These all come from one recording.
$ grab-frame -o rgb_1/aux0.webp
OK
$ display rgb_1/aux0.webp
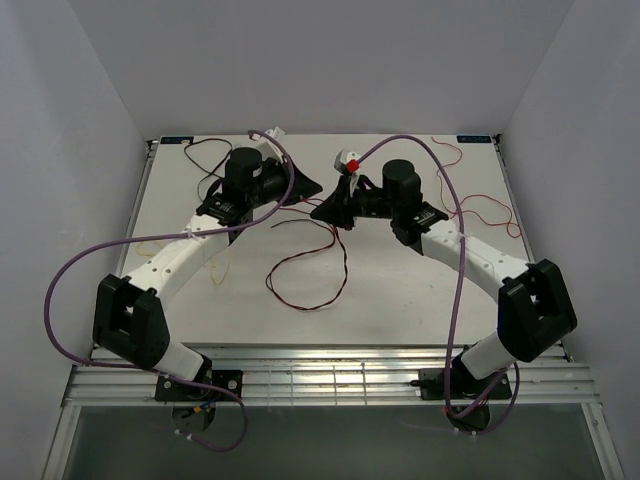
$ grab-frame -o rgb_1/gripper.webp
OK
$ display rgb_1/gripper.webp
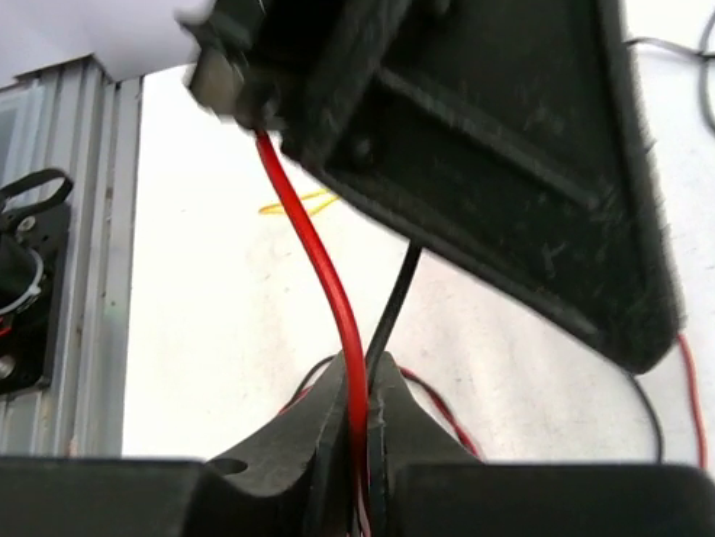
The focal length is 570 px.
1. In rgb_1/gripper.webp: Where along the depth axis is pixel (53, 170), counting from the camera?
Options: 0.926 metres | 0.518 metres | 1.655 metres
0.518 metres
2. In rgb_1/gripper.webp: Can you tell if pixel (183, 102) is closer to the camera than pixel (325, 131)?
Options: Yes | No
No
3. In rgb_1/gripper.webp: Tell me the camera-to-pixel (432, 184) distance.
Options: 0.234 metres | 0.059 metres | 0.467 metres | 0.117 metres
0.117 metres
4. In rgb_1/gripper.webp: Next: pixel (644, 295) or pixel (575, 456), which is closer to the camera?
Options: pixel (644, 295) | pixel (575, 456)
pixel (644, 295)
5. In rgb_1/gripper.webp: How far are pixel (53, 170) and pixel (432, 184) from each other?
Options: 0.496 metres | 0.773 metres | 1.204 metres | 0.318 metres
0.496 metres
